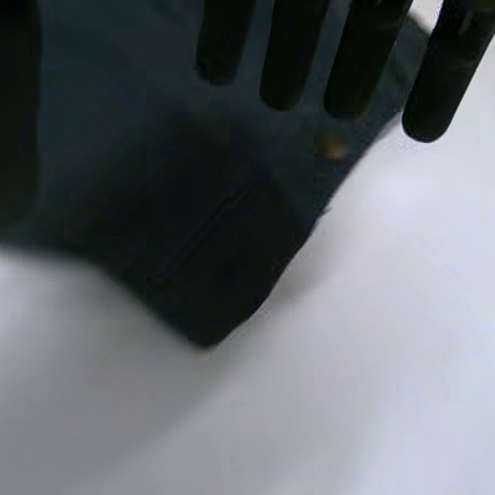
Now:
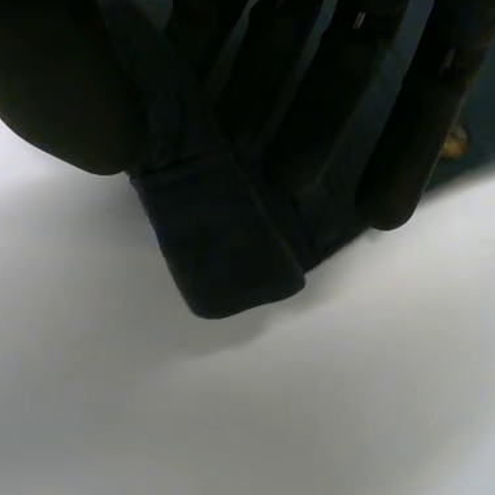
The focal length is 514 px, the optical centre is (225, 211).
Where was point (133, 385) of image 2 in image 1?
out of view
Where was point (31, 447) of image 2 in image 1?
out of view
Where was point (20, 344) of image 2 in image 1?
out of view
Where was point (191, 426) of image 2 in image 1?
out of view
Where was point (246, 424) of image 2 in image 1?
out of view
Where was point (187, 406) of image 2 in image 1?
out of view
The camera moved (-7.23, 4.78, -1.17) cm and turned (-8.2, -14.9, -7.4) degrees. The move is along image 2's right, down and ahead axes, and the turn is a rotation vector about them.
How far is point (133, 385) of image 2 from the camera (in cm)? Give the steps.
In image 1: out of view, so can't triangulate
Estimated depth ≈ 16.3 cm
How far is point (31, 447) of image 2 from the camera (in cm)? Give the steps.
In image 1: out of view, so can't triangulate
Estimated depth ≈ 15.6 cm
